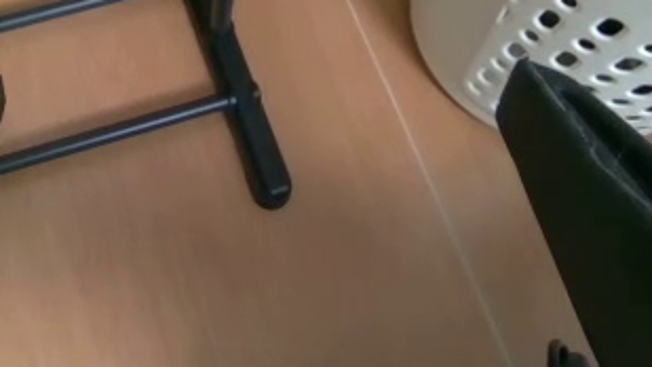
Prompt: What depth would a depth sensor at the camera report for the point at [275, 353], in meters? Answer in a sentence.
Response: The point at [275, 353] has a depth from the camera of 0.692 m.

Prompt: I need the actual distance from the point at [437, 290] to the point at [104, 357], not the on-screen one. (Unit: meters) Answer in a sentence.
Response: Taking depth into account, the point at [437, 290] and the point at [104, 357] are 0.338 m apart.

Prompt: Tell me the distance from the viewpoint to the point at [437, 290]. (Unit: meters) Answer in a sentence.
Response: The range from the camera to the point at [437, 290] is 0.742 m.

